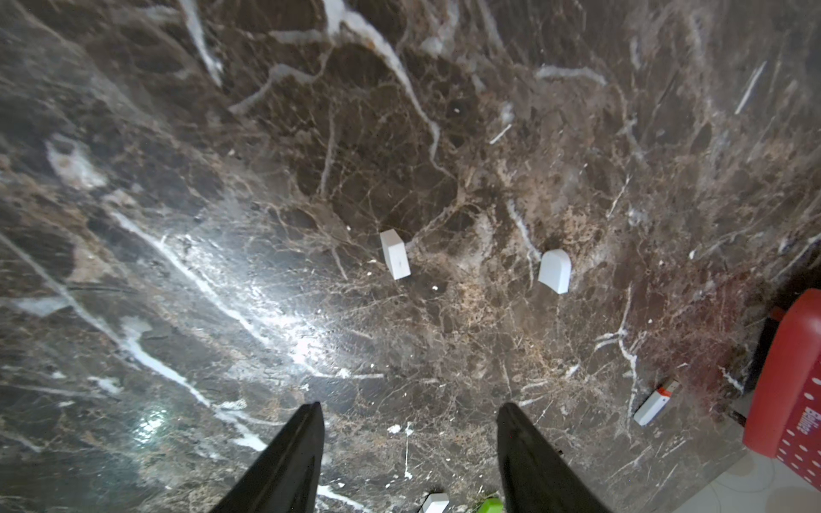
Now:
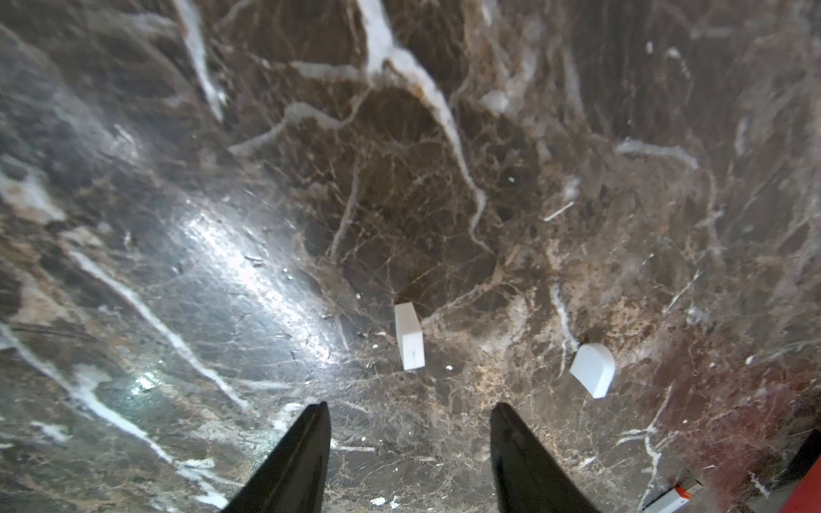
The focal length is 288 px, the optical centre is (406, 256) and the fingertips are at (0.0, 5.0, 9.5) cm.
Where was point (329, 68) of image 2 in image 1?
[299, 33]
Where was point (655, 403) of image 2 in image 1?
[620, 305]
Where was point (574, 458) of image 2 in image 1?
[559, 368]
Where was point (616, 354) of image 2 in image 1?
[575, 260]
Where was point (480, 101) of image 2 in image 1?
[420, 47]
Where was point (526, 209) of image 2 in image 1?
[473, 135]
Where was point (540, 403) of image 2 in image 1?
[519, 315]
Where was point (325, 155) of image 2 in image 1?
[305, 106]
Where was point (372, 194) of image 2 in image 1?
[347, 135]
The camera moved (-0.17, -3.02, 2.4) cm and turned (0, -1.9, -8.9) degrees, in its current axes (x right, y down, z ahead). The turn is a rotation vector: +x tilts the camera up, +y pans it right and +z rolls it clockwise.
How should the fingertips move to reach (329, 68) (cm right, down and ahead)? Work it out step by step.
Match in image 1: (299, 33)
Lens distortion: small, but non-square pixels can throw off triangulation
Depth ~ 7.8 cm
Right of the camera ~ -2.1 cm
Down from the camera ~ -4.8 cm
From the fingertips = (right, down, depth) - fingertips = (-2.1, -4.8, 7.8) - (0.0, 5.0, 9.5) = (-2.1, -9.8, -1.7) cm
Between the fingers? no
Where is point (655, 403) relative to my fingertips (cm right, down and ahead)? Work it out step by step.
Match in image 1: (620, 305)
Lens distortion: small, but non-square pixels can throw off triangulation
Depth ~ 18.7 cm
Right of the camera ~ 16.3 cm
Down from the camera ~ 9.0 cm
From the fingertips = (right, down, depth) - fingertips = (16.3, 9.0, 18.7) - (0.0, 5.0, 9.5) = (16.3, 4.0, 9.2) cm
Between the fingers? no
